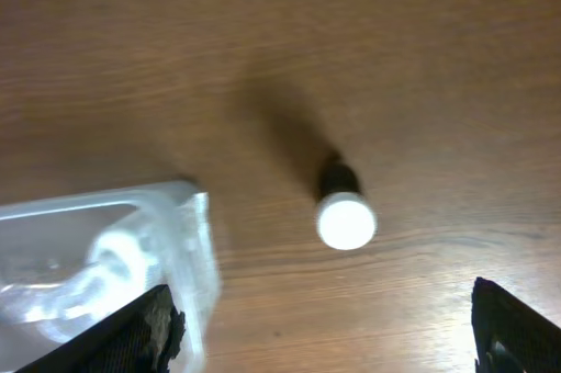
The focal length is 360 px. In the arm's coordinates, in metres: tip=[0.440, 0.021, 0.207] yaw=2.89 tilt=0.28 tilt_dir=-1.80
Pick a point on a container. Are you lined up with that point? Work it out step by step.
Container: pixel (66, 256)
Spot straight below the gripper: (311, 178)
Error right in the image ≈ -0.224 m
Error up in the image ≈ -0.074 m
Image right, in the arm's axes = (cos(yaw), sin(yaw)) = (cos(2.89), sin(2.89)) = (-0.969, 0.249)
Image up, in the arm's axes = (-sin(yaw), cos(yaw)) = (-0.249, -0.969)
Move = error right × image right + error up × image up = -0.224 × (-0.969, 0.249) + (-0.074) × (-0.249, -0.969) = (0.235, 0.016) m
Goal = tip + move = (0.440, 0.021) + (0.235, 0.016) = (0.675, 0.037) m
Distance to move = √(0.235² + 0.016²) = 0.236 m
Lined up (within 0.02 m)? 0.236 ≥ 0.02, so no
